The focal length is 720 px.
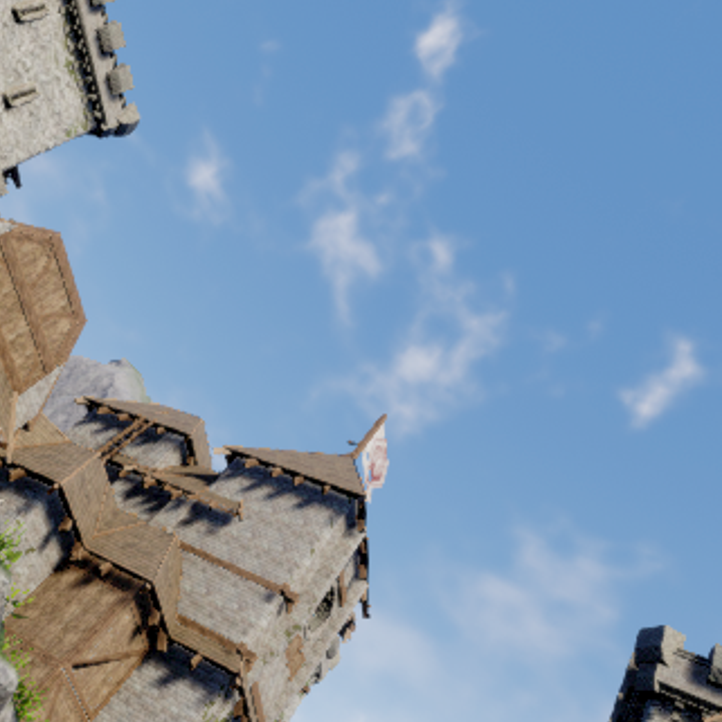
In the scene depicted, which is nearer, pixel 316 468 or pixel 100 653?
pixel 100 653

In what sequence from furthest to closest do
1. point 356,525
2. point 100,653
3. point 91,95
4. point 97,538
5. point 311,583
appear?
1. point 91,95
2. point 356,525
3. point 311,583
4. point 97,538
5. point 100,653

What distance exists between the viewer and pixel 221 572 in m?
26.4

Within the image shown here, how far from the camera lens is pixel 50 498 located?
21664 millimetres

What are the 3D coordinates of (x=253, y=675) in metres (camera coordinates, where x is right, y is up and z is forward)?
(-3.83, -11.00, 24.04)

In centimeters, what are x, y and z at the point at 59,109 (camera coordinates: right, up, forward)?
(-1850, 1520, 4247)

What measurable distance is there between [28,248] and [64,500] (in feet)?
26.2

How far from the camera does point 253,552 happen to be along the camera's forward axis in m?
27.3

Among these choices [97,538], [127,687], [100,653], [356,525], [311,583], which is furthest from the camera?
[356,525]

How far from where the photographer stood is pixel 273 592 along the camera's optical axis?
84.2 ft

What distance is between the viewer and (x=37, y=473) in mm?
21590

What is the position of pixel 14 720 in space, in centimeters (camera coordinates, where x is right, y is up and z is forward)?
(-626, -652, 1181)

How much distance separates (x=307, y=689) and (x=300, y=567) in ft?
19.9

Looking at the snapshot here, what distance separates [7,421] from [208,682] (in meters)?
10.8

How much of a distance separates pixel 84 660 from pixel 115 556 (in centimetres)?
358

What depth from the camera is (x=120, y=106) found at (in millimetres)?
46310

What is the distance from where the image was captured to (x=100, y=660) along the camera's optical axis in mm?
20950

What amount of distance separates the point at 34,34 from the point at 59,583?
107ft

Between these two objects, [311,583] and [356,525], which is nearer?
[311,583]

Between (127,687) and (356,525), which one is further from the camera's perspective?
(356,525)

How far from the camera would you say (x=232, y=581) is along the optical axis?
26061mm

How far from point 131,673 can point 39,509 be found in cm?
642

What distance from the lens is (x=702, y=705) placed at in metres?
31.2
